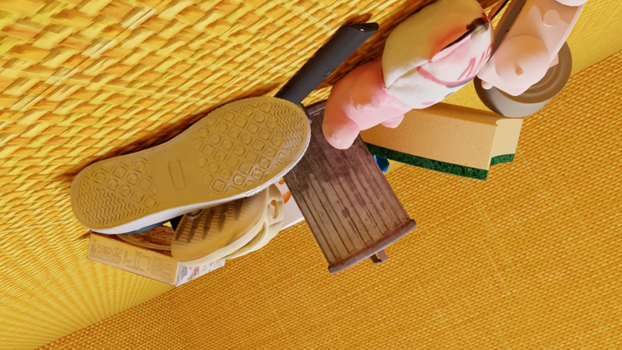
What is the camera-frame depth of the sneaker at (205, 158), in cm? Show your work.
Edges: (79, 221), (308, 118)
Physical size across the view ≈ 24.5 cm
Size in the image = sqrt((308 - 79)^2 + (221 - 118)^2) = 251 px
Focal length ≈ 520 px
Distance = focal length * physical size / size in the image = 520 * 24.5 / 251 = 50.8 cm
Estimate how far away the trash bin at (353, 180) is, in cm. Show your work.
Edges: (306, 108), (394, 243)
Physical size across the view ≈ 21.3 cm
Size in the image = sqrt((394 - 306)^2 + (243 - 108)^2) = 161 px
Distance = focal length * physical size / size in the image = 520 * 21.3 / 161 = 68.8 cm
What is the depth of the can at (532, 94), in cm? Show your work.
Edges: (477, 96), (572, 58)
Physical size across the view ≈ 15.2 cm
Size in the image = sqrt((572 - 477)^2 + (96 - 58)^2) = 102 px
Distance = focal length * physical size / size in the image = 520 * 15.2 / 102 = 77.5 cm
